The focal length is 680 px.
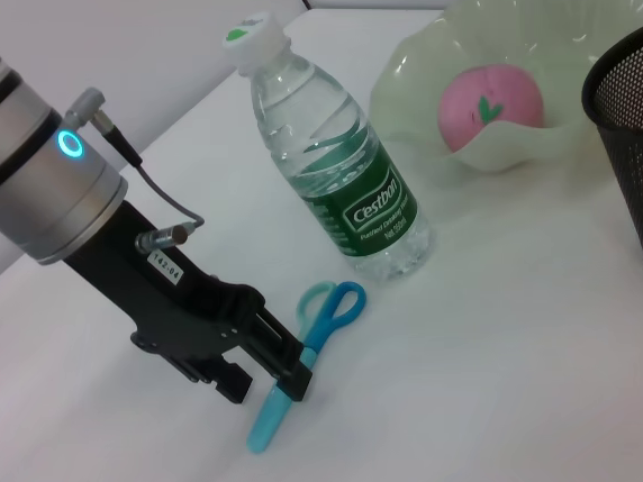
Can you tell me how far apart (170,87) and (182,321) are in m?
0.59

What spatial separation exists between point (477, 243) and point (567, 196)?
0.06 meters

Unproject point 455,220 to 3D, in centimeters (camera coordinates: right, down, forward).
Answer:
(8.8, -1.3, 44.2)

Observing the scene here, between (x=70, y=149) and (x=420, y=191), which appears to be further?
(x=420, y=191)

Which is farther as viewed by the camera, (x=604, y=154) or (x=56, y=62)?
(x=56, y=62)

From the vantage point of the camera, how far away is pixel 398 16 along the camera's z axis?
29.05 inches

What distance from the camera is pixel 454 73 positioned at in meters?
0.54

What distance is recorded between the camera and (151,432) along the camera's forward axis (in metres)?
0.46

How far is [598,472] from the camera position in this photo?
282 millimetres

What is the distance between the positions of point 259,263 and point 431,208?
5.70 inches

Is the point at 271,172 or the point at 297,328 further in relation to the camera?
the point at 271,172

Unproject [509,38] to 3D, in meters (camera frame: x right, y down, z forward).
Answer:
(0.148, -0.159, 0.534)

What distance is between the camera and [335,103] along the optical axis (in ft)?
1.18

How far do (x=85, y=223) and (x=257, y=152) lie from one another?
0.39 metres

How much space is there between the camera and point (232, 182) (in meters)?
0.66

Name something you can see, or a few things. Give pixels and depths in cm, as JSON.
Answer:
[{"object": "bottle", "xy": [336, 180], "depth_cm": 37.0}, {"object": "scissors", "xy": [307, 353], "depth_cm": 41.4}]

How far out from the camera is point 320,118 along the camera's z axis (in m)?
0.36

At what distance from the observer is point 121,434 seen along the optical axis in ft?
1.54
